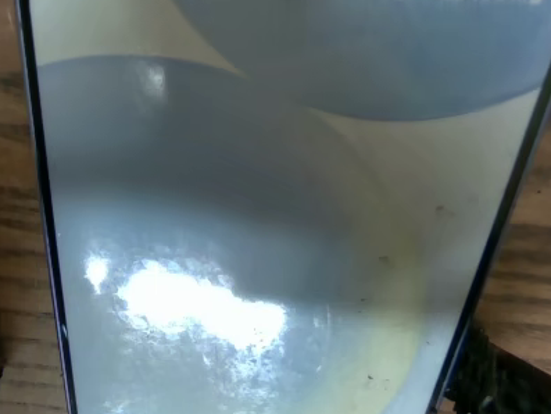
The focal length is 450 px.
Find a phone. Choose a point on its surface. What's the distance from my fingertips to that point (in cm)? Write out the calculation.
Where the fingertips would meet: pixel (209, 368), depth ≈ 9.5 cm
Phone: pixel (290, 103), depth ≈ 7.0 cm
Forward = object depth - fingertip depth = 7.0 - 9.5 = -2.5 cm
Right of the fingertips ≈ 1.3 cm
Down from the fingertips ≈ -5.0 cm
Distance = √(forward² + right² + down²) = √((-2.5)² + 1.3² + (-5.0)²) = 5.7 cm
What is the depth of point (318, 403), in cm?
9.5
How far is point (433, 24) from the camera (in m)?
0.06
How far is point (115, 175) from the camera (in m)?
0.08
